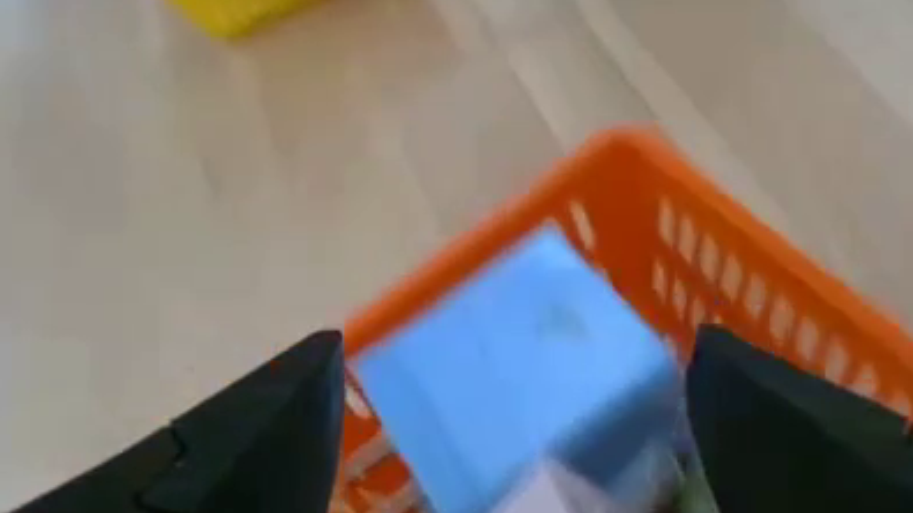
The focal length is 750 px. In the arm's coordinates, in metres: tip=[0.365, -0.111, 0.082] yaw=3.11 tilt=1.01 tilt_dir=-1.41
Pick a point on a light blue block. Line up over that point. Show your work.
Light blue block: at (514, 380)
Spot straight below the gripper: (566, 447)
Error right in the picture ≈ -0.008 m
Error up in the picture ≈ 0.015 m
Picture right, in the arm's axes = (cos(yaw), sin(yaw)) = (cos(3.11), sin(3.11)) = (-1.000, 0.032)
Picture up, in the arm's axes = (-sin(yaw), cos(yaw)) = (-0.032, -1.000)
Move = error right × picture right + error up × picture up = -0.008 × (-1.000, 0.032) + 0.015 × (-0.032, -1.000) = (0.008, -0.015) m
New position = tip + move = (0.365, -0.111) + (0.008, -0.015) = (0.373, -0.126) m
Length of the move = √(0.008² + (-0.015)²) = 0.017 m
Already lined up (within 0.02 m)? 0.017 < 0.02, so yes
